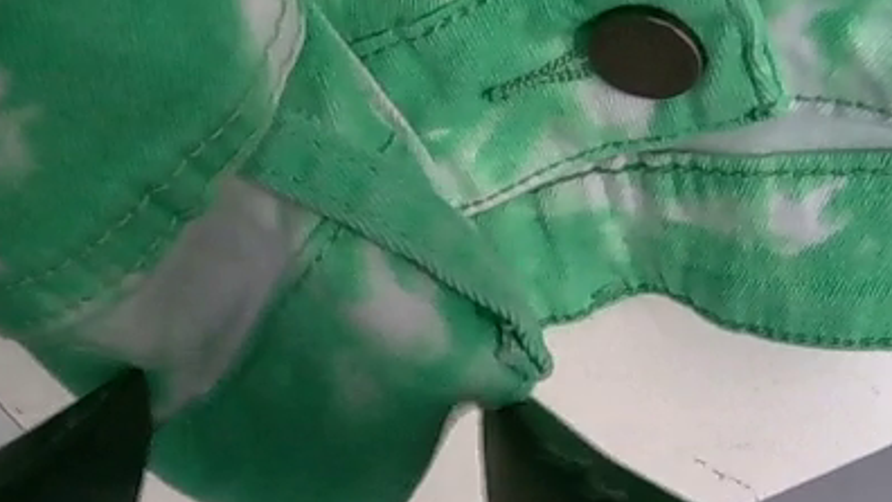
Q1. Which border of the frame, right or left, lies nearest the waist button at column 643, row 50?
A. right
B. left
A1. A. right

Q2. If a box is put right beside the waist button at column 643, row 50 on its right-hand side in the picture, is it horizontally closer to the waistband at column 845, row 248 than the waist button at column 643, row 50 is?
A. no
B. yes
A2. B. yes

Q3. If y increases upward from the bottom of the image, is the y of the waist button at column 643, row 50 minus the y of the waistband at column 845, row 248 negative or positive?
A. negative
B. positive
A3. B. positive

Q4. Pushed sideways the long way to the frame's border, which border does the waistband at column 845, row 248 hit, left or right?
A. right
B. left
A4. B. left

